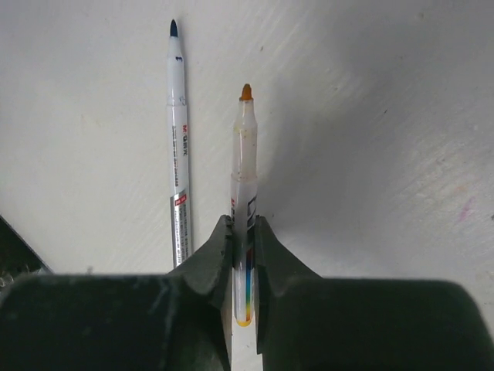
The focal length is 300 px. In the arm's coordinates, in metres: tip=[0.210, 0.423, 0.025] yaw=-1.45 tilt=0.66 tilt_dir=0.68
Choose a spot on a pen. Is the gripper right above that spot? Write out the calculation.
Pen: pixel (175, 80)
Where the gripper would land: (248, 219)
Gap right in the image ≈ -0.032 m
Gap up in the image ≈ 0.066 m
Image right, in the arm's axes = (cos(yaw), sin(yaw)) = (cos(-1.45), sin(-1.45)) = (0.121, -0.993)
Image up, in the arm's axes = (-sin(yaw), cos(yaw)) = (0.993, 0.121)
Move = gap right × image right + gap up × image up = -0.032 × (0.121, -0.993) + 0.066 × (0.993, 0.121) = (0.062, 0.040) m
Goal = tip + move = (0.210, 0.423) + (0.062, 0.040) = (0.272, 0.463) m
Length of the move = √(0.062² + 0.040²) = 0.074 m
Lined up (within 0.02 m)? 0.074 ≥ 0.02, so no
